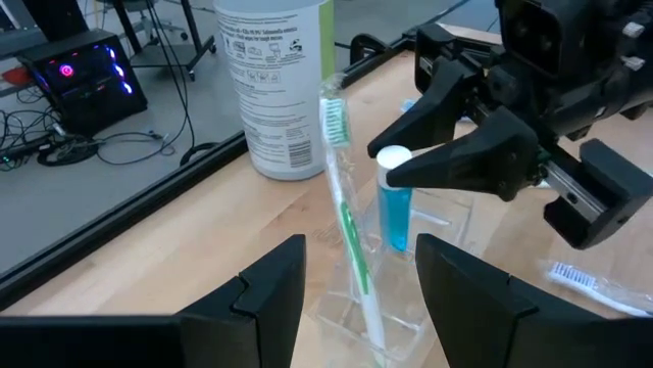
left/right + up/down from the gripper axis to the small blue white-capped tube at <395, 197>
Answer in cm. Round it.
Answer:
Right by 3 cm, then down by 2 cm.
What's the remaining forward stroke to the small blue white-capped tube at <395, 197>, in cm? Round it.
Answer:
Approx. 10 cm.
